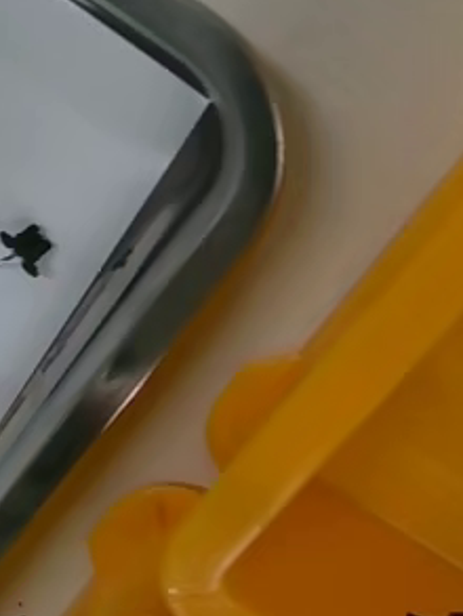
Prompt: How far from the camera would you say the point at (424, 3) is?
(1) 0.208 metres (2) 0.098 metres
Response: 1

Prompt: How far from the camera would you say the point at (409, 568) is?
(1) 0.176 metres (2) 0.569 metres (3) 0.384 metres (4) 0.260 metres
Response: 4

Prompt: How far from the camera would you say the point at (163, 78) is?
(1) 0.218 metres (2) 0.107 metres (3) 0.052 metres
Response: 1

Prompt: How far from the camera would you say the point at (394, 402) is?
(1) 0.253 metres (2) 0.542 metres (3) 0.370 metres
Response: 1

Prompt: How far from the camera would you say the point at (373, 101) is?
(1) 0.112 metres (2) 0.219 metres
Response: 2

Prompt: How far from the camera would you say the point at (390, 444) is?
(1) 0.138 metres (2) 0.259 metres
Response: 2

